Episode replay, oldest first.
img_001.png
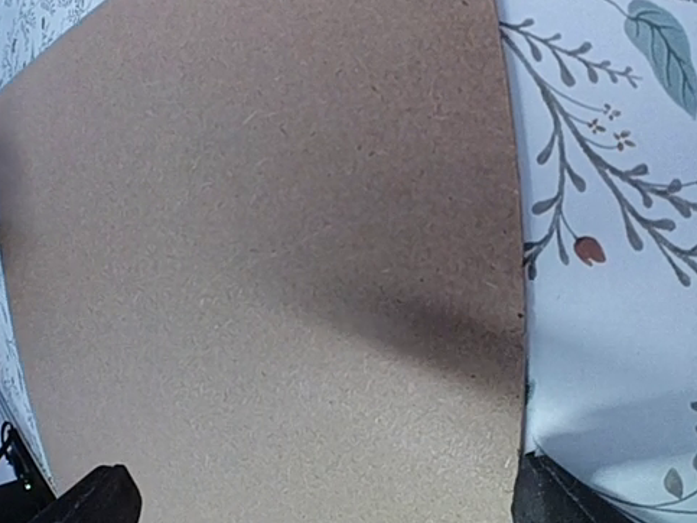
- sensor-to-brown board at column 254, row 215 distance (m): 0.134
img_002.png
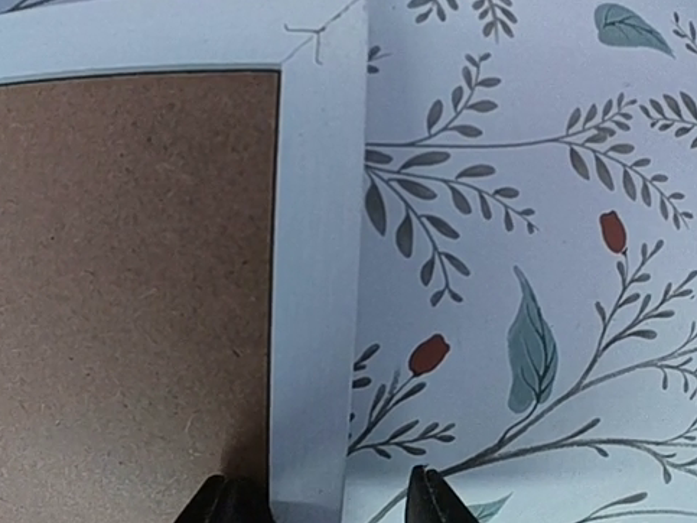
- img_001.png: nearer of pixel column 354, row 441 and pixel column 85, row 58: pixel column 354, row 441
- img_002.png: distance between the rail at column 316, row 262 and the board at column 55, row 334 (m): 0.058
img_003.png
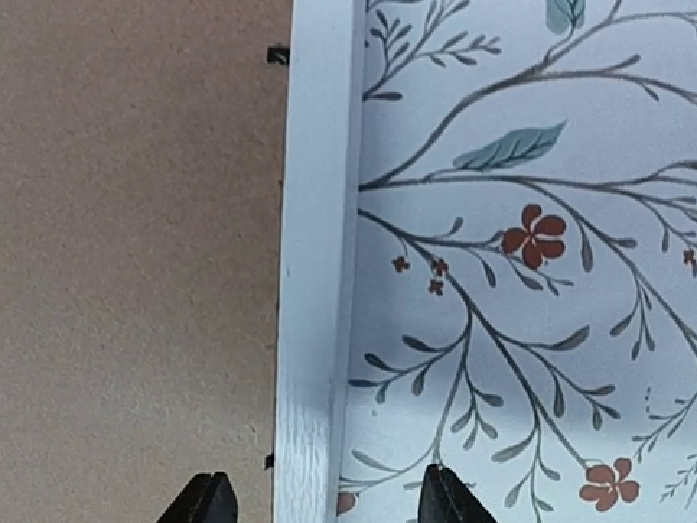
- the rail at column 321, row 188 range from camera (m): 0.112
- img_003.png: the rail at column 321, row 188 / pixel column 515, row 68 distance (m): 0.058
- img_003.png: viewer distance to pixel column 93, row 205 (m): 0.131
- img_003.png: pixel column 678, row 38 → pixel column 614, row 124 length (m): 0.033
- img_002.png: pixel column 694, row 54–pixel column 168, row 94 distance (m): 0.124
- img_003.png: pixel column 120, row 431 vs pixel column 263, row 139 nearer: pixel column 263, row 139
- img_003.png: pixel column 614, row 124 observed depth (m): 0.108
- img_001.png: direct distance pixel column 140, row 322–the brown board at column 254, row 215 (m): 0.080
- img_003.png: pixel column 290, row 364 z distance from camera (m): 0.119
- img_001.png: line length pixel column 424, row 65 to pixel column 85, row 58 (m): 0.171
